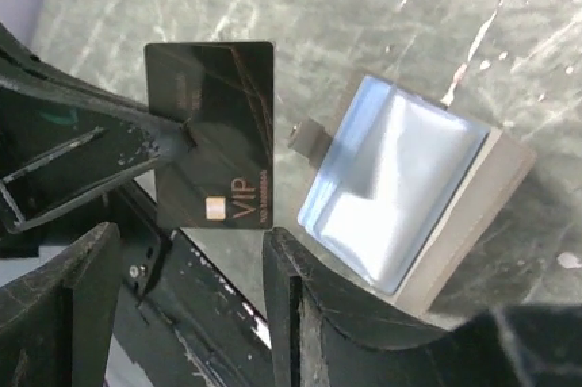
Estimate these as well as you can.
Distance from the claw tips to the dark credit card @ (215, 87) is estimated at 9 cm.
